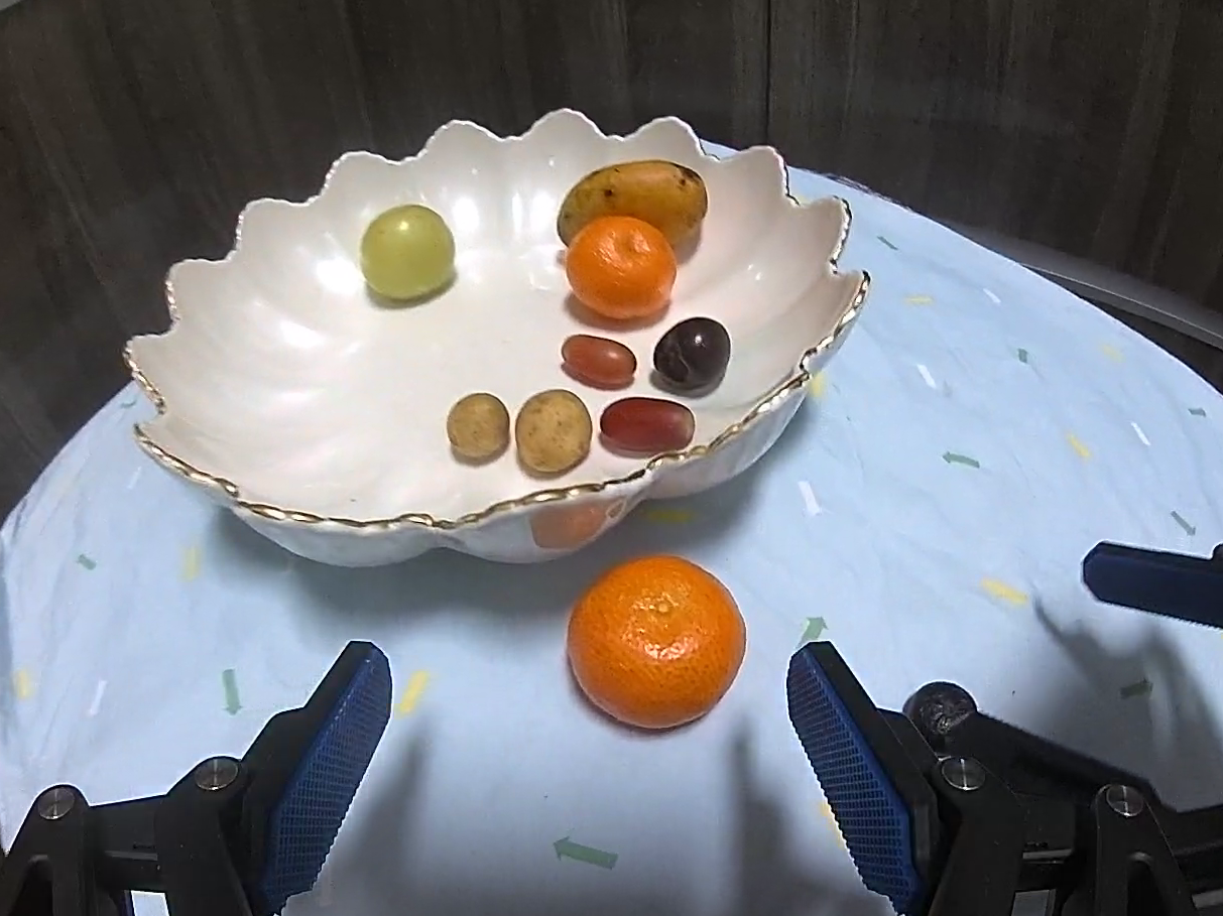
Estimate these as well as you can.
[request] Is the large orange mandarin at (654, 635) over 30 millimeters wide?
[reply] Yes
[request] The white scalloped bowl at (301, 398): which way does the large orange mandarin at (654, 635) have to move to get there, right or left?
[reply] Left
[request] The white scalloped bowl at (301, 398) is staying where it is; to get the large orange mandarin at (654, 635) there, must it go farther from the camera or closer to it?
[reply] Farther
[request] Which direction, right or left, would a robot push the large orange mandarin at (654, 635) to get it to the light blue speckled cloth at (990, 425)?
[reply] Right
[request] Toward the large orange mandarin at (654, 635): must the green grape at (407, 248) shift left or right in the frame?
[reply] Right
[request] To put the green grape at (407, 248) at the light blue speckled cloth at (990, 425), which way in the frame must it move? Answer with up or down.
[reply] Down
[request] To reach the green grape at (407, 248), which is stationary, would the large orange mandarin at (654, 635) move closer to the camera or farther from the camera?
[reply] Farther
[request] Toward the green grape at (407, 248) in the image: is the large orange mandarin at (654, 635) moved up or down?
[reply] Up
